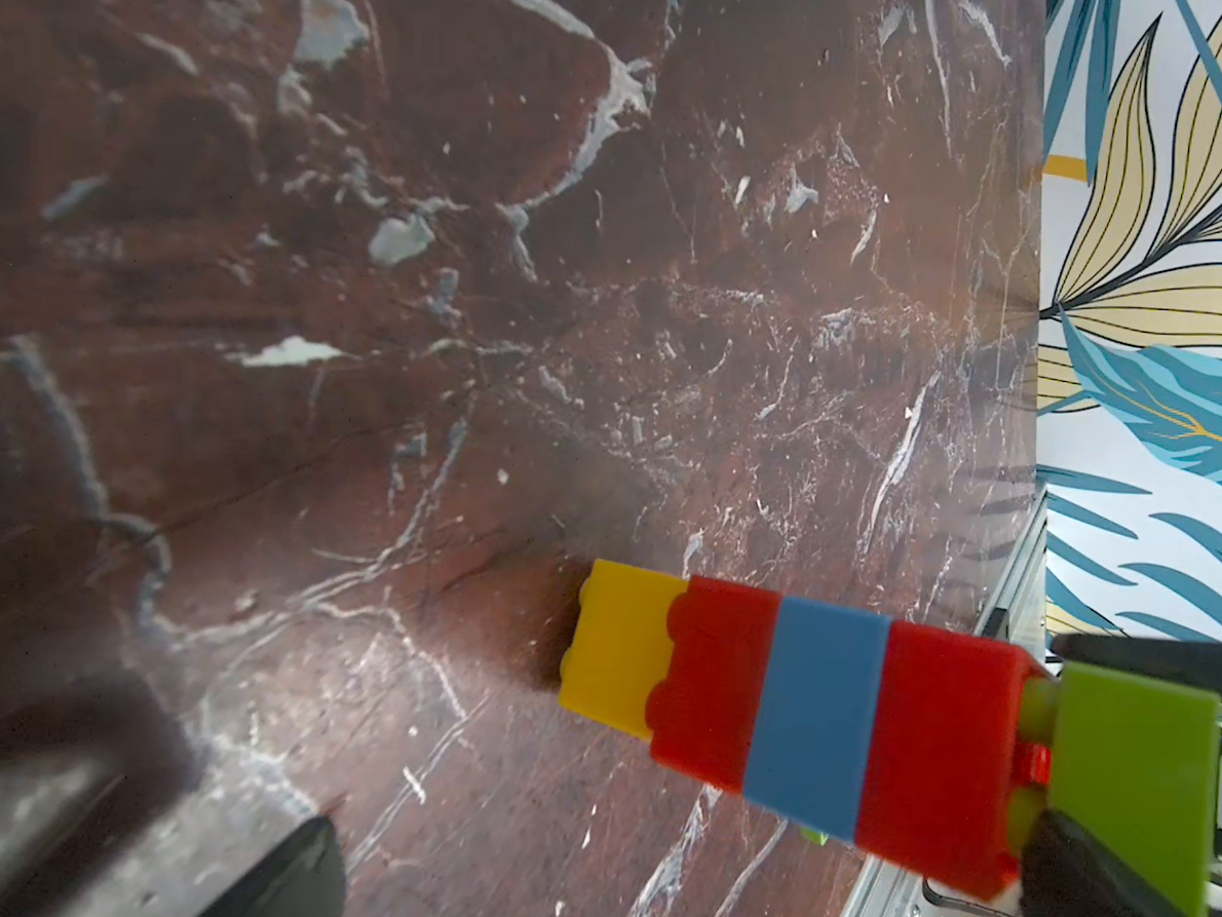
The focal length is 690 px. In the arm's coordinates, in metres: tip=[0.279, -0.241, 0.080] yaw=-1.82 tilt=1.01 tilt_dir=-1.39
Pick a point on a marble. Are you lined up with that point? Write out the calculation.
Marble: at (449, 225)
Spot straight below the gripper: (407, 714)
Gap right in the picture ≈ 0.012 m
Gap up in the picture ≈ 0.087 m
Picture right, in the arm's axes = (cos(yaw), sin(yaw)) = (cos(-1.82), sin(-1.82)) = (-0.247, -0.969)
Picture up, in the arm's axes = (-sin(yaw), cos(yaw)) = (0.969, -0.247)
Move = gap right · picture right + gap up · picture up = 0.012 · (-0.247, -0.969) + 0.087 · (0.969, -0.247) = (0.081, -0.033) m
Target = tip + move = (0.279, -0.241) + (0.081, -0.033) = (0.360, -0.274) m
Distance to move = √(0.081² + (-0.033)²) = 0.087 m
Lined up (within 0.02 m)? 0.087 ≥ 0.02, so no
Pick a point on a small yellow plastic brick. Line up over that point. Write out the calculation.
Small yellow plastic brick: at (613, 665)
Spot straight below the gripper: (407, 714)
Gap right in the picture ≈ 0.038 m
Gap up in the picture ≈ 0.000 m
Picture right, in the arm's axes = (cos(yaw), sin(yaw)) = (cos(-1.82), sin(-1.82)) = (-0.247, -0.969)
Picture up, in the arm's axes = (-sin(yaw), cos(yaw)) = (0.969, -0.247)
Move = gap right · picture right + gap up · picture up = 0.038 · (-0.247, -0.969) + 0.000 · (0.969, -0.247) = (-0.009, -0.037) m
Target = tip + move = (0.279, -0.241) + (-0.009, -0.037) = (0.270, -0.278) m
Distance to move = √((-0.009)² + (-0.037)²) = 0.038 m
Lined up to begin with (within 0.02 m)? 0.038 ≥ 0.02, so no
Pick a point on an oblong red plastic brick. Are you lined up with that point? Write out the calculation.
Oblong red plastic brick: at (701, 708)
Spot straight below the gripper: (407, 714)
Gap right in the picture ≈ 0.035 m
Gap up in the picture ≈ 0.000 m
Picture right, in the arm's axes = (cos(yaw), sin(yaw)) = (cos(-1.82), sin(-1.82)) = (-0.247, -0.969)
Picture up, in the arm's axes = (-sin(yaw), cos(yaw)) = (0.969, -0.247)
Move = gap right · picture right + gap up · picture up = 0.035 · (-0.247, -0.969) + 0.000 · (0.969, -0.247) = (-0.009, -0.034) m
Target = tip + move = (0.279, -0.241) + (-0.009, -0.034) = (0.270, -0.275) m
Distance to move = √((-0.009)² + (-0.034)²) = 0.035 m
Lined up (within 0.02 m)? 0.035 ≥ 0.02, so no
